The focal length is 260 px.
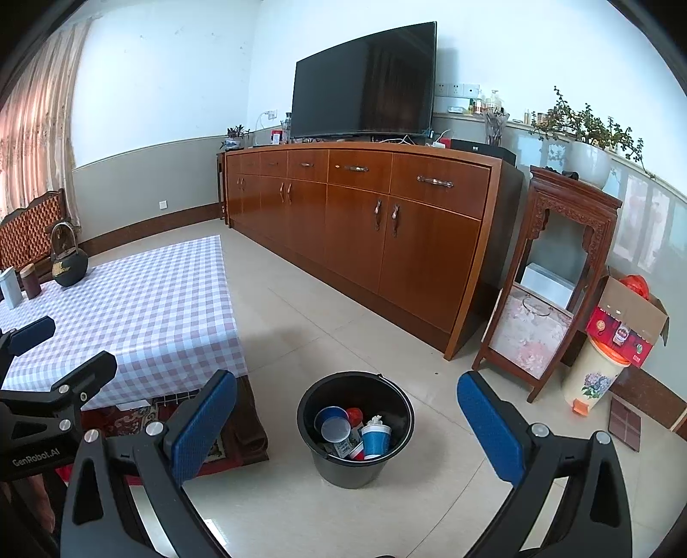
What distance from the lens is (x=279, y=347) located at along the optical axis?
99.5 centimetres

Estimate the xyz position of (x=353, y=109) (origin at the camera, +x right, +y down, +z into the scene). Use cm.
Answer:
(4.1, -104.7, 120.7)

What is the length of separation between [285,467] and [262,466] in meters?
0.063

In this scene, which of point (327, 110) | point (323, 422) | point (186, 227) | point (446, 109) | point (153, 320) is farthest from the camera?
point (186, 227)

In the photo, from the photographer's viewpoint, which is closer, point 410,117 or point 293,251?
point 410,117

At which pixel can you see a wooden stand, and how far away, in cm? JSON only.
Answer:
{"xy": [545, 279], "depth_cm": 77.3}

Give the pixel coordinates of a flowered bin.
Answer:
(595, 378)

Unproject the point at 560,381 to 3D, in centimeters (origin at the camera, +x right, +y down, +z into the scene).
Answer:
(94.0, 37.7, 82.8)

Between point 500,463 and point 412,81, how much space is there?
137.6 cm

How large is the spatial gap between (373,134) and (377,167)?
0.426 meters

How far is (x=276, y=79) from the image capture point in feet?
5.911

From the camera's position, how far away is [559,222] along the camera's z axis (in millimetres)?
809

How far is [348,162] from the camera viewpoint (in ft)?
3.404

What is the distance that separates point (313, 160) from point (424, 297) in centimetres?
85.6

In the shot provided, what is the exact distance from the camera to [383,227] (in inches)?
40.22

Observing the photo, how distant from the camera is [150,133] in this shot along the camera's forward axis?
67.05 inches

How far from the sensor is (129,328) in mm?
343

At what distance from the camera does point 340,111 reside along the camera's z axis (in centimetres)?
127.7

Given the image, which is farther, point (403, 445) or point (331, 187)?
point (331, 187)
